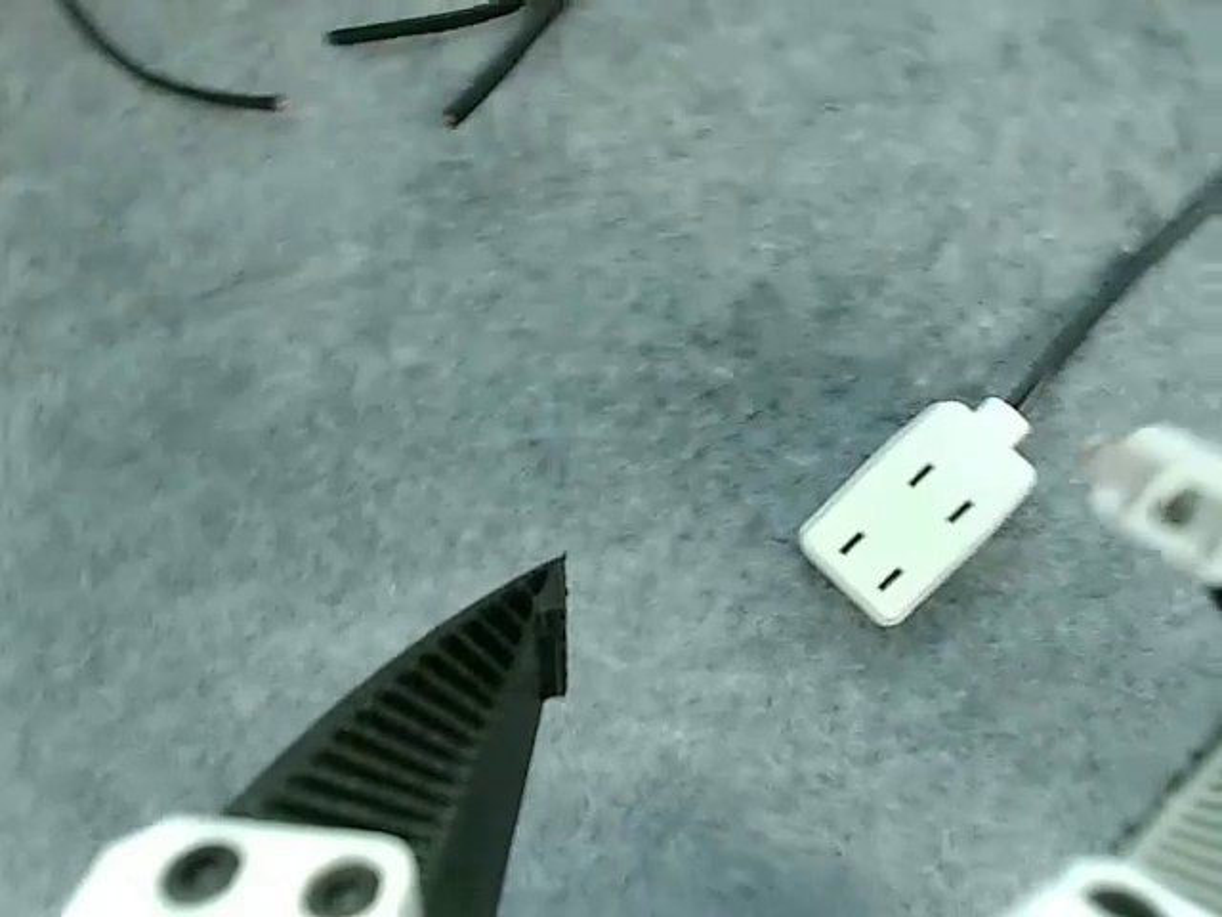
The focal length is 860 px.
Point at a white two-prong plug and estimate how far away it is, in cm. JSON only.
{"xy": [940, 488], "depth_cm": 19.4}
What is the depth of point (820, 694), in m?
0.219
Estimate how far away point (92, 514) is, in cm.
25.8
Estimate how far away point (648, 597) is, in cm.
22.5
